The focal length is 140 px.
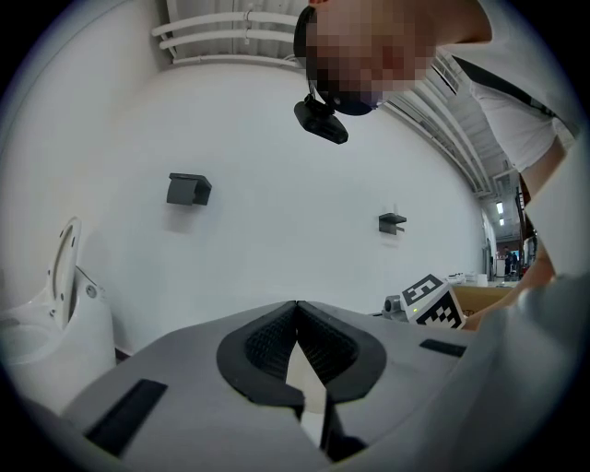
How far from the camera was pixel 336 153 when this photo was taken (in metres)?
0.84

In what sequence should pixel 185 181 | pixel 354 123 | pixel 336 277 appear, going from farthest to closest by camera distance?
1. pixel 354 123
2. pixel 336 277
3. pixel 185 181

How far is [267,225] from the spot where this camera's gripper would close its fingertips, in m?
0.59

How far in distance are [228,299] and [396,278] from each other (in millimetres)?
1077

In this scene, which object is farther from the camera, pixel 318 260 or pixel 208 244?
pixel 318 260

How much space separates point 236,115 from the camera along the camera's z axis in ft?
2.36

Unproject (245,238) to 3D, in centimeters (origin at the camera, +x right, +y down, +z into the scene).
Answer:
(-22.8, 1.4, 64.9)

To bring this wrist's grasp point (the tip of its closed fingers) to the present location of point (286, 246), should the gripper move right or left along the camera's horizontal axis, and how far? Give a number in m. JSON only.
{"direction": "left", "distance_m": 0.041}

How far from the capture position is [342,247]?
0.76 metres

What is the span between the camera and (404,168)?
1020mm

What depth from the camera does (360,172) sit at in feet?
2.84

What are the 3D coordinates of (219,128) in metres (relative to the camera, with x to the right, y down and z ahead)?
(-0.459, -0.674, 0.684)

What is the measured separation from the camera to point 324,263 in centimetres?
71.8

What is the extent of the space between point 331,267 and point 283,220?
359 mm

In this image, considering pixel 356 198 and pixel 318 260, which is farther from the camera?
pixel 356 198

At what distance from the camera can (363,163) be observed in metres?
0.89

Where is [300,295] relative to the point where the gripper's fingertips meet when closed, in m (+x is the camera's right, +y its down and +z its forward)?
(0.033, 0.252, 0.559)

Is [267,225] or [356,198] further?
[356,198]

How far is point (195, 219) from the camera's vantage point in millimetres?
605

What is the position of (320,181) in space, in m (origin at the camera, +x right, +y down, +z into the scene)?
(0.162, -0.321, 0.779)

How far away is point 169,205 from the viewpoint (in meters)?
0.58

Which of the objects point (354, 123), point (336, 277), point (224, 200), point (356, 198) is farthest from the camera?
point (354, 123)

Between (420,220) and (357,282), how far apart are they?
89.9cm

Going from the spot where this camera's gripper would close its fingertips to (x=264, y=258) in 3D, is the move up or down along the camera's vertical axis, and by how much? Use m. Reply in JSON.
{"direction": "down", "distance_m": 0.059}

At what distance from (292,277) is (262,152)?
713 millimetres

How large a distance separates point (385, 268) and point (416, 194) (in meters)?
0.83

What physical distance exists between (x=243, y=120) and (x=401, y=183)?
4.310ft
